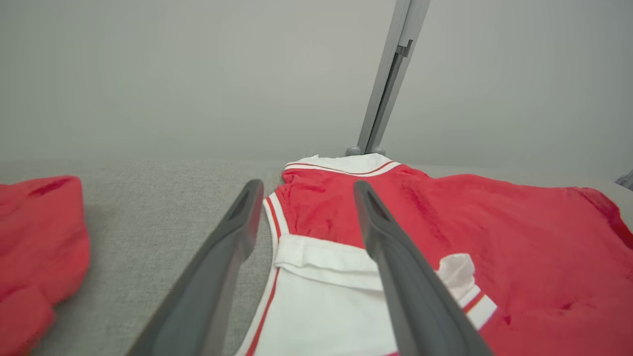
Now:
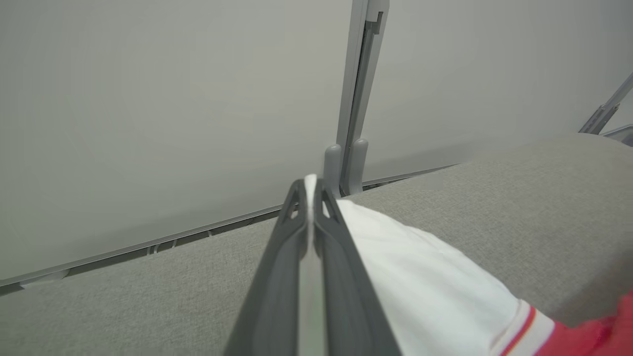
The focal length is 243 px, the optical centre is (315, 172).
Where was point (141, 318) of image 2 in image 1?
[177, 177]
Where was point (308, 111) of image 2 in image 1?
[322, 104]
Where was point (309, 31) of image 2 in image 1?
[333, 40]
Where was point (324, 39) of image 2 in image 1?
[343, 48]
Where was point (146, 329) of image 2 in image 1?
[179, 181]
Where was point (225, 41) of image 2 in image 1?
[270, 36]
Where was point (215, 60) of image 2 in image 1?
[260, 48]
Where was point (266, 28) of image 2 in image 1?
[302, 32]
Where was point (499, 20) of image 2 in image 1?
[486, 57]
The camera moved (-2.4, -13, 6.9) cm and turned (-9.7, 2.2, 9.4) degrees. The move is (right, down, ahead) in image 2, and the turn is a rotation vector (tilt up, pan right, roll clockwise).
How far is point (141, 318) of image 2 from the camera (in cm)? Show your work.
Same point in image 1: (177, 177)
Lens distortion: small
Without the rotation = (177, 177) rotated by (9.7, -2.2, -9.4) degrees = (163, 159)
Parallax in y = 159 − 318 = -159 px
Pixels from centre = 159 − 172 = -13 px
Depth = (focal length × move down − pixels from centre × move ahead) / parallax = (243 × (-13) − (-13) × 6.9) / (-159) = (-3159 − (-89.7)) / (-159) = -3069.3 / (-159) = 19.3 cm
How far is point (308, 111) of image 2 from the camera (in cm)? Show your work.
Same point in image 1: (322, 104)
Lens distortion: small
Without the rotation = (322, 104) rotated by (9.7, -2.2, -9.4) degrees = (297, 58)
Parallax in y = 58 − 111 = -53 px
Pixels from centre = 58 − 172 = -114 px
Depth = (focal length × move down − pixels from centre × move ahead) / parallax = (243 × (-13) − (-114) × 6.9) / (-53) = (-3159 − (-786.6)) / (-53) = -2372.4 / (-53) = 44.8 cm
